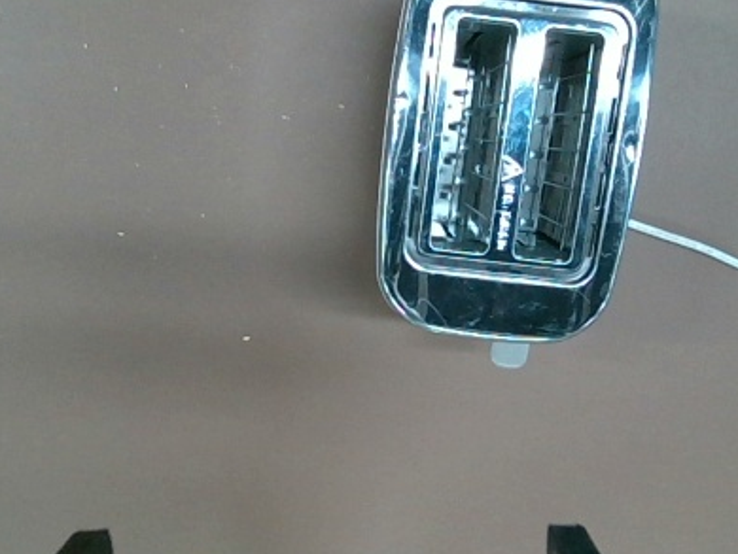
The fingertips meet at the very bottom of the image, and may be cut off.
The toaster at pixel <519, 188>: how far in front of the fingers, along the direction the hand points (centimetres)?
29.3 cm
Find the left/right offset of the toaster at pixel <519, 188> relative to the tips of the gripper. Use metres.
0.099 m right
